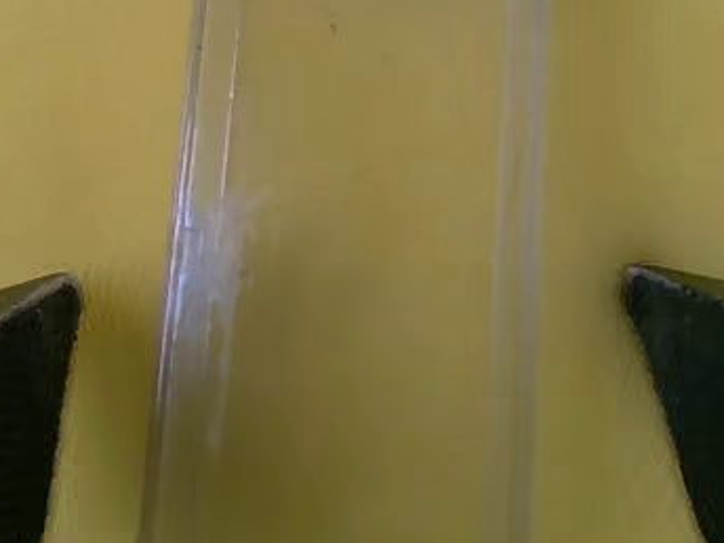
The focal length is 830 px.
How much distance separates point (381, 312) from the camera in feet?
0.331

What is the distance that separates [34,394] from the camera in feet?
0.264

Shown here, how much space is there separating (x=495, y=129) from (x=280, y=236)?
0.029m

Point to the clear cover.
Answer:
(350,272)

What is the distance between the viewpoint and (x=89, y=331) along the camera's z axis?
102 mm

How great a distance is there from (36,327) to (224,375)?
25 millimetres

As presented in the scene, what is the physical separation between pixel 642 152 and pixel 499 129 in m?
0.018

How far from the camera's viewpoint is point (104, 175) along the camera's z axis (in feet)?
0.342

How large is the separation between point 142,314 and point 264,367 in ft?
0.057

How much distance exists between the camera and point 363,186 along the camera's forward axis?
0.102 metres

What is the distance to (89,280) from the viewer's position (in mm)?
102

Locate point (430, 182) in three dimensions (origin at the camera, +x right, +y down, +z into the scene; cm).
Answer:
(0.8, -1.1, 10.1)

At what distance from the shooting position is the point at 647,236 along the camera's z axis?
104mm

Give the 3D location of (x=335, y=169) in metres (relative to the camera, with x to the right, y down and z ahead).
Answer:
(-0.003, -0.013, 0.102)

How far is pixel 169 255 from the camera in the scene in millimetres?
102
